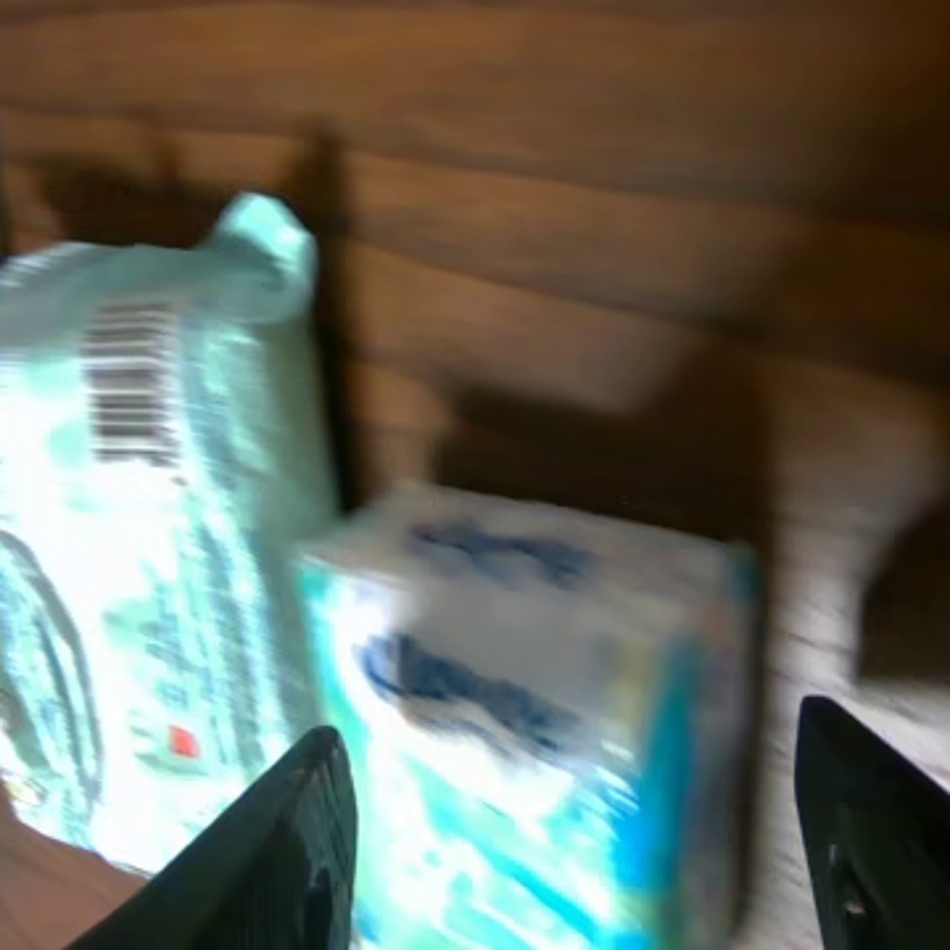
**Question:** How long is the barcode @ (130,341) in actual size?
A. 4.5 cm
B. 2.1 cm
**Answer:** B. 2.1 cm

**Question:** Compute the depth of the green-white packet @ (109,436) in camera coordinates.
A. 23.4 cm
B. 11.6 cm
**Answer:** B. 11.6 cm

